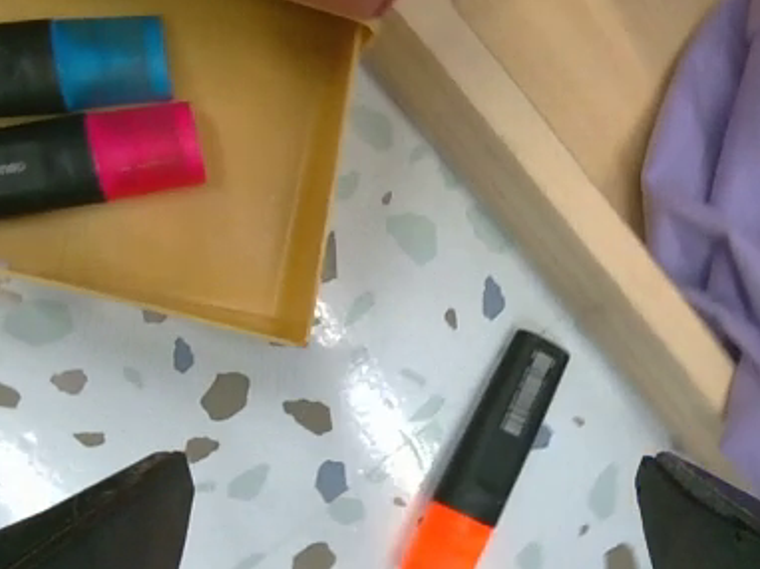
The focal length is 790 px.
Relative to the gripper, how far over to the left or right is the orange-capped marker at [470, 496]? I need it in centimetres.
Right: 2.1 centimetres

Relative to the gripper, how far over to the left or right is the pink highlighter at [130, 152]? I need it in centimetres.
Left: 8.7 centimetres

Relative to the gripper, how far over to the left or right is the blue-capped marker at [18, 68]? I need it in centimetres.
Left: 11.7 centimetres

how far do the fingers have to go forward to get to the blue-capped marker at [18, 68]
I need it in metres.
Approximately 0.136 metres

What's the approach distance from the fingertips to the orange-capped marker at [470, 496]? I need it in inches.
Approximately 2.8 inches

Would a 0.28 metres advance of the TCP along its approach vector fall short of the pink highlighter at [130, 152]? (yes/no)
No

